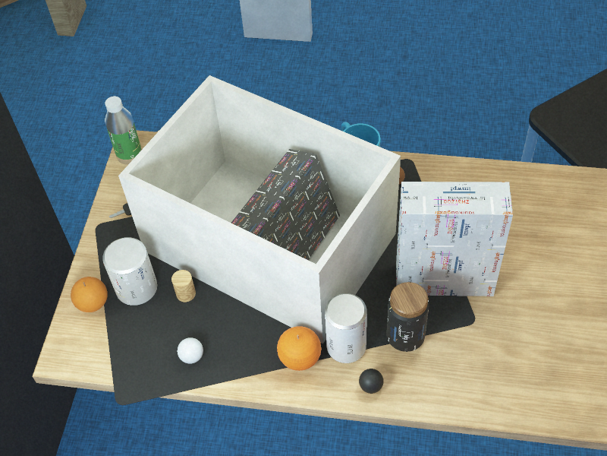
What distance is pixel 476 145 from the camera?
281.6cm

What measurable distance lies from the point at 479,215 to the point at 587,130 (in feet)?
3.232

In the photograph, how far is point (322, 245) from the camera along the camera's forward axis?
1.636 m

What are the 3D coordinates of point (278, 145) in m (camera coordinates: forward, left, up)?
(1.621, 0.046, 0.148)

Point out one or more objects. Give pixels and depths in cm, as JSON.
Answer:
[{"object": "ball", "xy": [371, 381], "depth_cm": 143.9}]

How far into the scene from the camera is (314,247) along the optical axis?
160.6 centimetres

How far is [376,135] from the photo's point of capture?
5.497 feet

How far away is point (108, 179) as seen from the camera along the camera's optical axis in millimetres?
1754

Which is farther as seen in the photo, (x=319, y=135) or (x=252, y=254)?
(x=319, y=135)

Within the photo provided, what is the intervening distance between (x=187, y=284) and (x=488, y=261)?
1.664ft

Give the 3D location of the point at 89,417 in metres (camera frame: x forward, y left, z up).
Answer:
(2.344, 0.556, -0.491)

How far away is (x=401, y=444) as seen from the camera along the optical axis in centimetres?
226.2

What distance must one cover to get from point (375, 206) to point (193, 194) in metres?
0.405

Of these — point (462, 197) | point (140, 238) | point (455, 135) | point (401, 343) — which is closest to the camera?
point (462, 197)

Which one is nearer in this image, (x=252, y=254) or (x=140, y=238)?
(x=252, y=254)

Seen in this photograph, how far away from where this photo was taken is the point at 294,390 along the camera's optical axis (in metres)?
1.478

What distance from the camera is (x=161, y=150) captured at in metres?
1.535

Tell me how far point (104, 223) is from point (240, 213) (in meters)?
0.329
